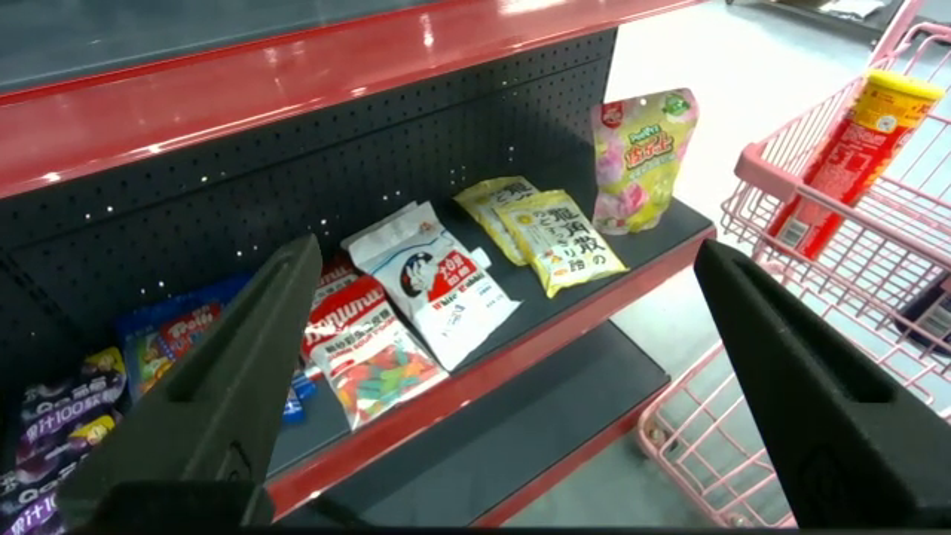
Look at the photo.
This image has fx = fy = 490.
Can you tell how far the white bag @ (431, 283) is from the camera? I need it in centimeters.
63.1 cm.
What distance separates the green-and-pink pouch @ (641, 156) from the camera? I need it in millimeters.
689 mm.
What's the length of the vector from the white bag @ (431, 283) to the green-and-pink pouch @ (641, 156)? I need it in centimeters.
34.9 cm.
